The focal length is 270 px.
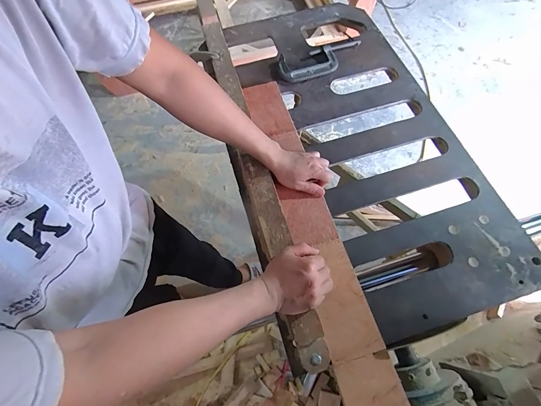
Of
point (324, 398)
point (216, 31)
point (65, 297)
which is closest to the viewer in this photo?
point (65, 297)

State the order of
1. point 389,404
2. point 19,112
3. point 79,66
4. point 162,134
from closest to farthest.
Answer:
point 19,112 → point 79,66 → point 389,404 → point 162,134

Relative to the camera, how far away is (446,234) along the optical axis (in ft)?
1.70

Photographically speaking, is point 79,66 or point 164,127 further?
point 164,127

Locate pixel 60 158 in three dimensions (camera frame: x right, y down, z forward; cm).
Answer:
(-21.1, -4.4, 27.1)

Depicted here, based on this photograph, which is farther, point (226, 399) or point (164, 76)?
point (226, 399)

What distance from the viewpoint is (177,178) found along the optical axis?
1502mm

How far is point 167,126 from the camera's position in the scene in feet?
5.32

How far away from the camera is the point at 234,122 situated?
43.5cm

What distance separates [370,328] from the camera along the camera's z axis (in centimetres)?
44.0

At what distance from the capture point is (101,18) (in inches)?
10.04

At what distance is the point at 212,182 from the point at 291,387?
1.02m

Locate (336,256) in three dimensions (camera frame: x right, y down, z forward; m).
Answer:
(0.121, 0.099, 0.495)

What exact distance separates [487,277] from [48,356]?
0.62m

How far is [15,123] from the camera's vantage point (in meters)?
0.21

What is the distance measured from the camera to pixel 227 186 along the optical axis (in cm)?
147.4

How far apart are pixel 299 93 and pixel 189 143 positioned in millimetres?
1093

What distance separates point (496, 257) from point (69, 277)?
2.227ft

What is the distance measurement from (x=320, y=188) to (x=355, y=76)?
0.35 metres

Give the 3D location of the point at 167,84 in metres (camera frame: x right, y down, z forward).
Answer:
(-0.135, -0.156, 0.356)

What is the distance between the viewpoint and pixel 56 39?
9.48 inches

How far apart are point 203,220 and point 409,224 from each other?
3.524ft
